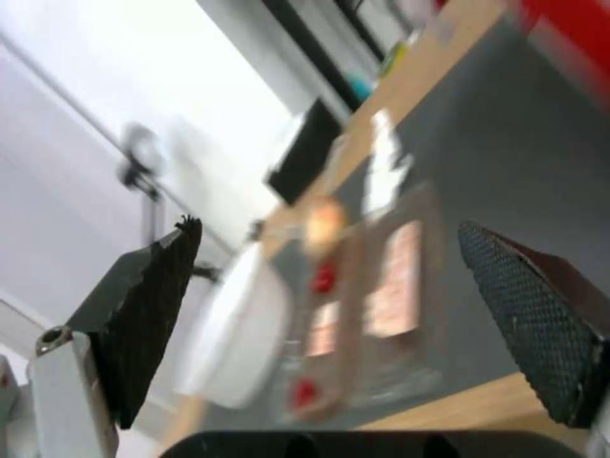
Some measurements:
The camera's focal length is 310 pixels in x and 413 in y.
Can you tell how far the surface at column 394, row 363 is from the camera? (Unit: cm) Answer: 29.6
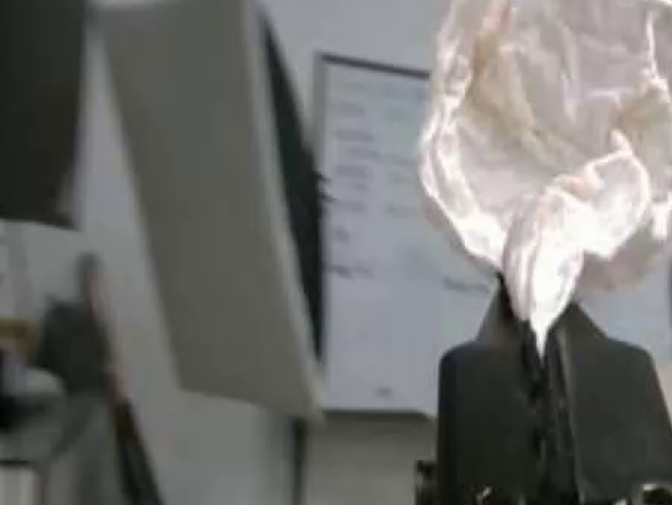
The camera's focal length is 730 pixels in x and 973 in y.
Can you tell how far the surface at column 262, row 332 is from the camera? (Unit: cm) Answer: 163.0
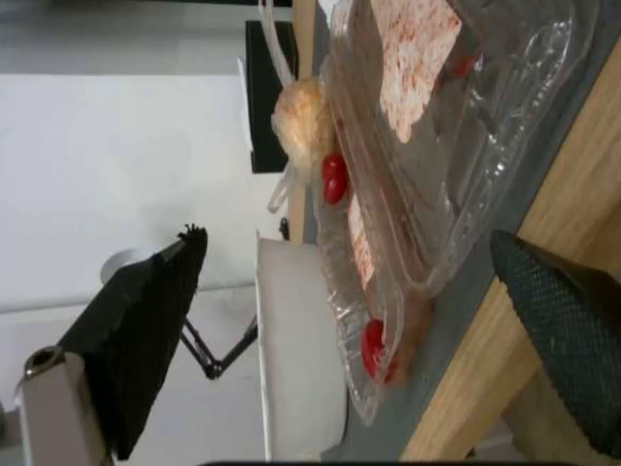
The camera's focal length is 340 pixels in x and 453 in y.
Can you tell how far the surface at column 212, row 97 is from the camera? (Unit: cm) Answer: 79.0
